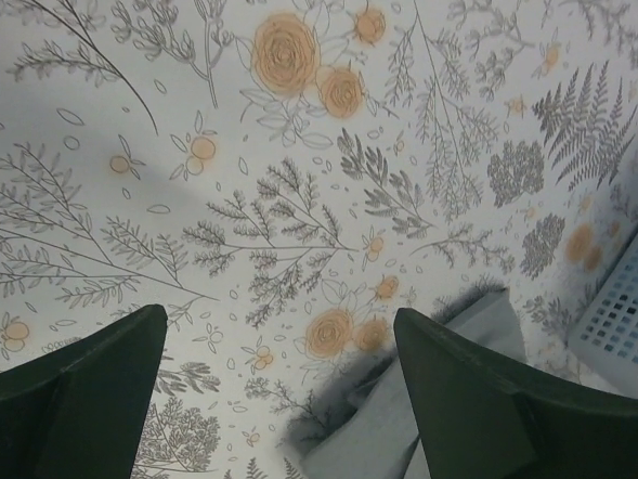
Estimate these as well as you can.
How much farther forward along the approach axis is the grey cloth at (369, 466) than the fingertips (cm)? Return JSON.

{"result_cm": 0.7}

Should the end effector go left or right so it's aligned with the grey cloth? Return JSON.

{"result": "right"}

